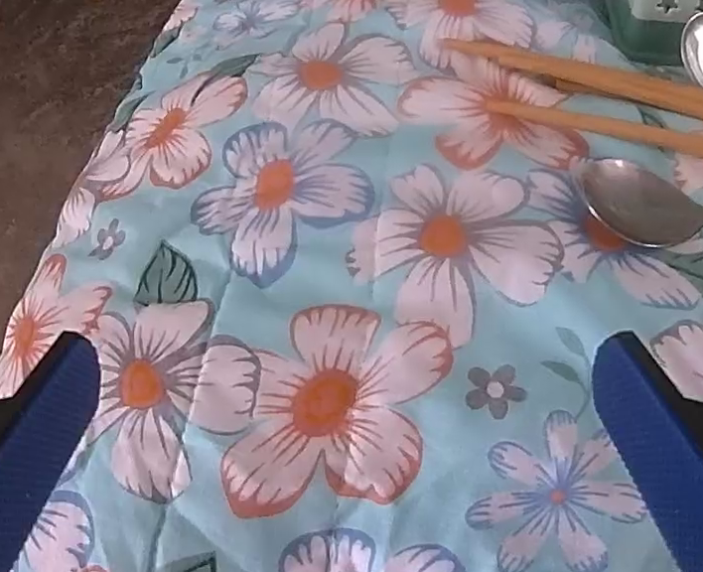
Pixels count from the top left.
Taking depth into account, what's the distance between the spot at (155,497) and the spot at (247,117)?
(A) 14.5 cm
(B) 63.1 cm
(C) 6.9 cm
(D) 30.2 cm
(A) 14.5 cm
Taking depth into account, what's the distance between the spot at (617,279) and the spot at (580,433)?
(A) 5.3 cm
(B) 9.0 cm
(A) 5.3 cm
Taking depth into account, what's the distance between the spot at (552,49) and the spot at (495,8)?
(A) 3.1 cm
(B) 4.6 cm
(A) 3.1 cm
